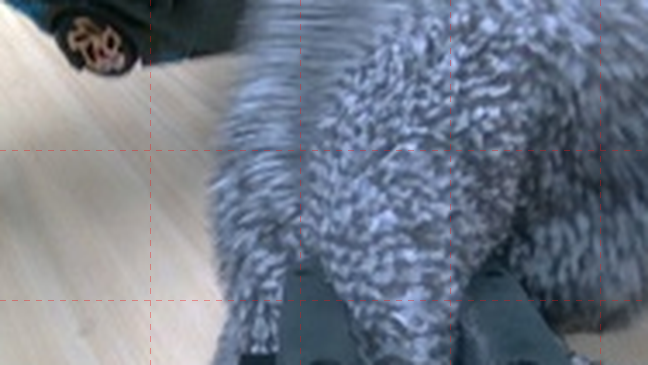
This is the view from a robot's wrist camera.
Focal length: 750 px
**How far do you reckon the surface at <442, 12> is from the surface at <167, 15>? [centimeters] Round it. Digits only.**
9

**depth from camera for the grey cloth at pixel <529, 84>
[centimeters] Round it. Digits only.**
9

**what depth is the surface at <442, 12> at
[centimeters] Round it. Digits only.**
10

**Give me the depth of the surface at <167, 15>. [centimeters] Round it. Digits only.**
18

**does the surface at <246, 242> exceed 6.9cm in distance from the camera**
Yes

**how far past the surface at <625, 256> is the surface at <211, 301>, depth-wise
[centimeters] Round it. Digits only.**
10

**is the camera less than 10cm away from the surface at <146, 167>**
No

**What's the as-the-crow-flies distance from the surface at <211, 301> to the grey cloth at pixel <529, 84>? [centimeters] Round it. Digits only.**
13

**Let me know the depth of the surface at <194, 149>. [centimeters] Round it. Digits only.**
26

